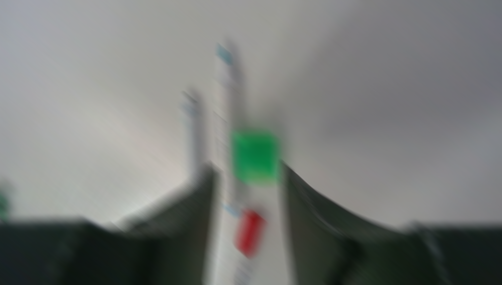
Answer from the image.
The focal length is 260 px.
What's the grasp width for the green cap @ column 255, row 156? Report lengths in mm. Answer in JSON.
{"value_mm": 27}
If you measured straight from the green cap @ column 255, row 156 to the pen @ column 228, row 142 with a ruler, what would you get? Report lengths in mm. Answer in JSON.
{"value_mm": 20}
